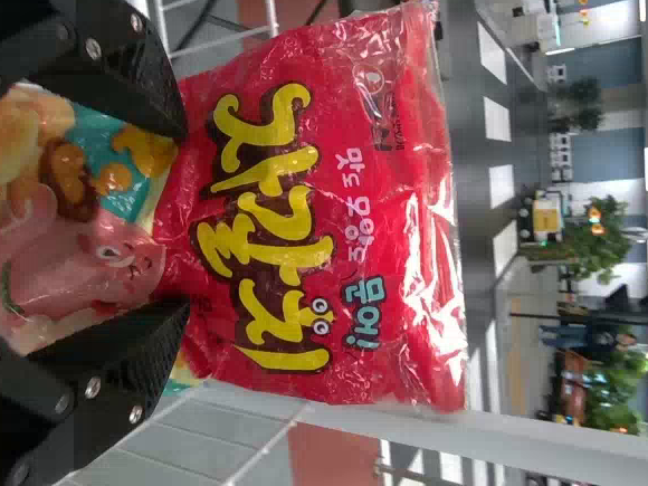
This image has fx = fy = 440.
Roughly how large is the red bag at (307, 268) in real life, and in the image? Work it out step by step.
Actual size ≈ 14.4 cm
Endpoints: (288, 32), (319, 400)
Size in the image = sqrt((319 - 288)^2 + (400 - 32)^2) = 369 px
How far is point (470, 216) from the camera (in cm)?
477.5
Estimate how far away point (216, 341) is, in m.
0.170
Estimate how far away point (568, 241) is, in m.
7.054
